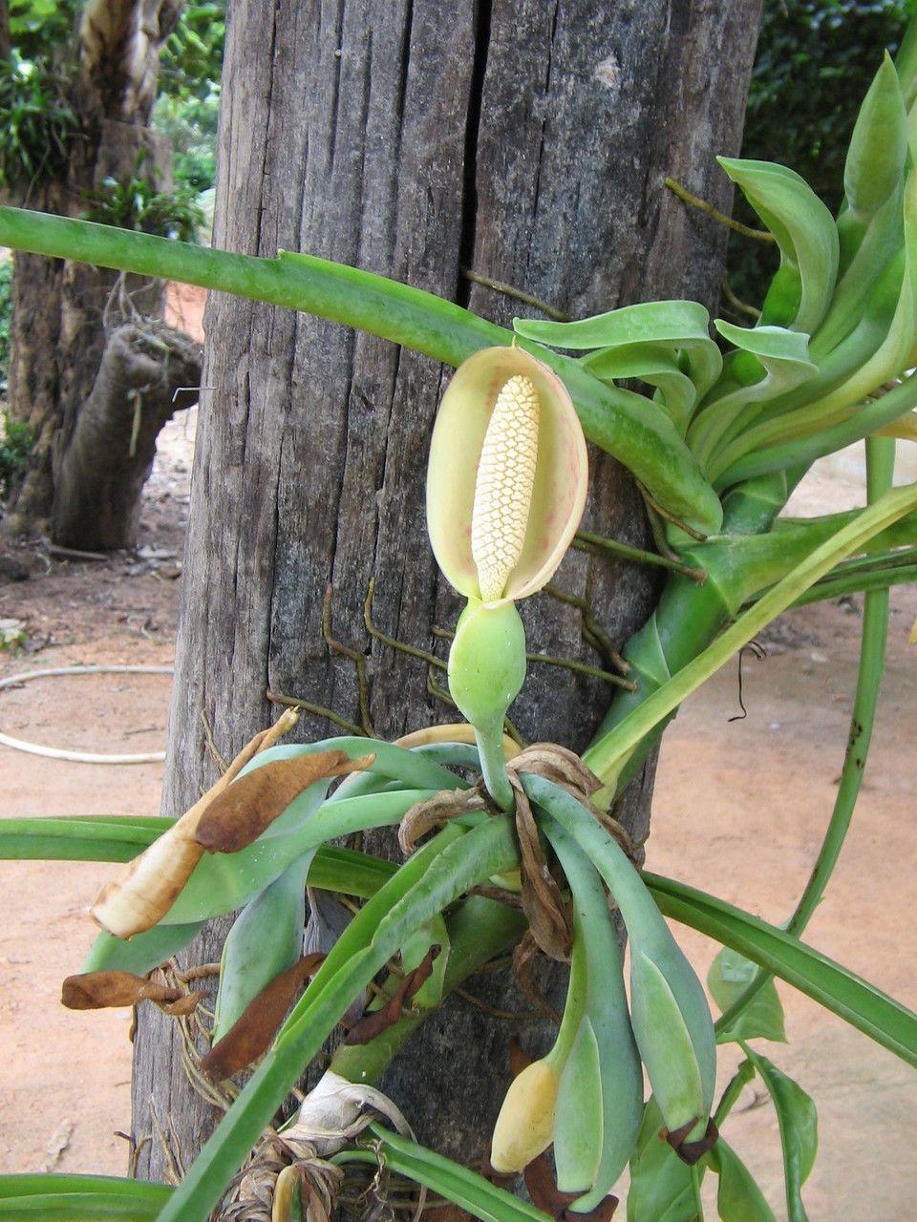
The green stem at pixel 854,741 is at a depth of seventy-two centimetres.
